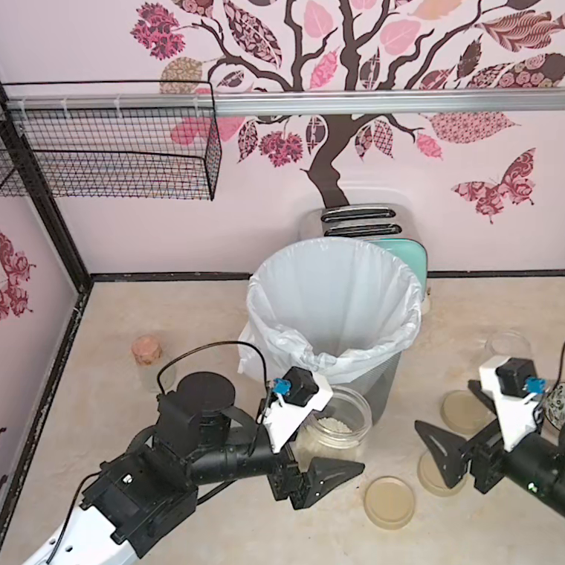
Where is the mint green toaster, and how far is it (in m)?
(392, 227), 1.075 m
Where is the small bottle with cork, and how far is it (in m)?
(146, 349), 0.967 m
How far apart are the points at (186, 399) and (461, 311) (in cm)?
80.4
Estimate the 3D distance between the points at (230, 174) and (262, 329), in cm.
45.5
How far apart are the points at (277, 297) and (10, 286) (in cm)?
50.5
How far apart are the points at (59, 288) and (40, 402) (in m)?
0.27
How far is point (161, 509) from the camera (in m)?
0.50
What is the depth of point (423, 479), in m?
0.92
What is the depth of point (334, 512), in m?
0.89
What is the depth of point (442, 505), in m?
0.90
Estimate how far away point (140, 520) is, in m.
0.48
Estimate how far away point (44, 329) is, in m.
1.14
